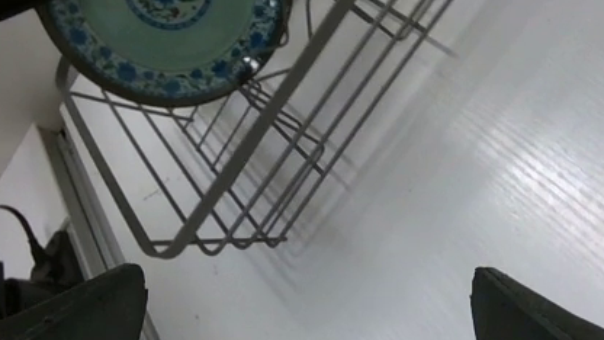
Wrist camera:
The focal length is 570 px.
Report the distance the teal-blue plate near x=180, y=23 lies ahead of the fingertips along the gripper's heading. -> 0.227 meters.
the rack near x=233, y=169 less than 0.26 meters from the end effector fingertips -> Yes.
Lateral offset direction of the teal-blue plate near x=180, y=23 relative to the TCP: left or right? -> Left.
